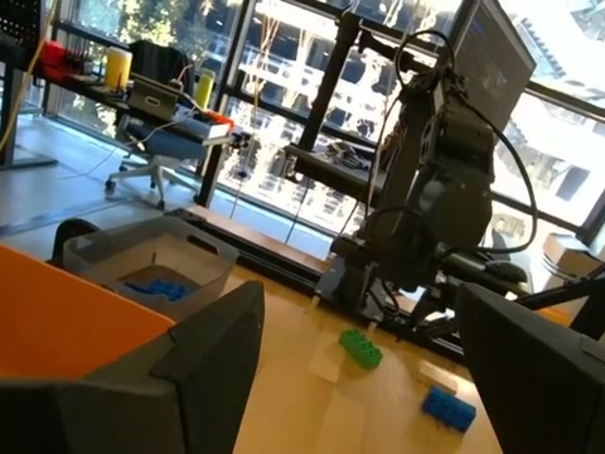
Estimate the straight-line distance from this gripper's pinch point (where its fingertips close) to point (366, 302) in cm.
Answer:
61.1

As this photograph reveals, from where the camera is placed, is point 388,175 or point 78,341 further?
point 388,175

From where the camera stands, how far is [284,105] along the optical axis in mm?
3462

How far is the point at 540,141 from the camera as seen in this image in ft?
10.552

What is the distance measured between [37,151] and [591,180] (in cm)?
438.1

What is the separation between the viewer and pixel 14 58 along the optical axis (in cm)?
204.9

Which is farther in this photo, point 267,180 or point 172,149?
point 267,180

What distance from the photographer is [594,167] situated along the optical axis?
3150 mm

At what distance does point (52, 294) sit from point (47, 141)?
369.6 cm

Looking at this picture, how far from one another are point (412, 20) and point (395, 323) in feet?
10.208

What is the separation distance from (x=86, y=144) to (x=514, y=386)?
419.0cm

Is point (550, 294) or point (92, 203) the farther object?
point (92, 203)

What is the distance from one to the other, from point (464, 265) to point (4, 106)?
281.9 cm

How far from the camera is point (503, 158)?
3296mm

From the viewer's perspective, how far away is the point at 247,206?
3504 mm

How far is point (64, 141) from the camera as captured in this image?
3596 mm

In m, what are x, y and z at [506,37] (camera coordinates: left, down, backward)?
(-0.508, -0.473, -0.985)

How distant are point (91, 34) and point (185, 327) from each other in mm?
4326

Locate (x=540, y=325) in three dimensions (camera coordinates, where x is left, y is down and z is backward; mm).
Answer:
(-46, 19, -76)

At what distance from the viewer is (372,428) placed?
19.03 inches

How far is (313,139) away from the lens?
1236 millimetres

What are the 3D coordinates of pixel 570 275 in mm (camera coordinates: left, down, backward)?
(-2037, 369, -2966)

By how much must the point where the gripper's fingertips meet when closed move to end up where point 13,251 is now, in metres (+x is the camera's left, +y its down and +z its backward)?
(0.263, 0.001, -0.251)

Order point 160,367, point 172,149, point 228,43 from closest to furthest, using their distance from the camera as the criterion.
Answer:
1. point 160,367
2. point 172,149
3. point 228,43

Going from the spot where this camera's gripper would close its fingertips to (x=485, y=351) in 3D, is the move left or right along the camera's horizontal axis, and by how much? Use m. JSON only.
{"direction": "right", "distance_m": 0.024}

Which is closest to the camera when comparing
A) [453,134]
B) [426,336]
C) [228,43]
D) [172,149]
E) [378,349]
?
[453,134]

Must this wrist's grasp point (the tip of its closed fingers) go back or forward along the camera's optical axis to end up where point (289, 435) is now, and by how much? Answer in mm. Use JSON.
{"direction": "forward", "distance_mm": 327}
